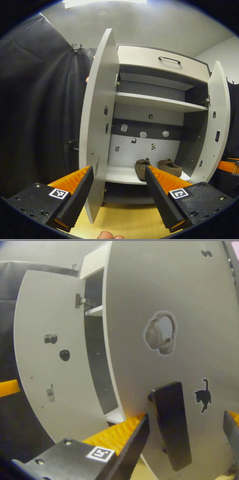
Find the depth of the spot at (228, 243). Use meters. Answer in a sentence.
The camera is separated from the spot at (228, 243) by 0.170 m.
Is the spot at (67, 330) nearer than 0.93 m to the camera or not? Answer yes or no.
Yes
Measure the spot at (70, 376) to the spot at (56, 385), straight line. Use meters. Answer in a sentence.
From the spot at (70, 376) to the spot at (56, 385) it is 0.060 m.
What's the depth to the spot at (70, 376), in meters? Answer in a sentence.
The camera is separated from the spot at (70, 376) by 0.465 m.
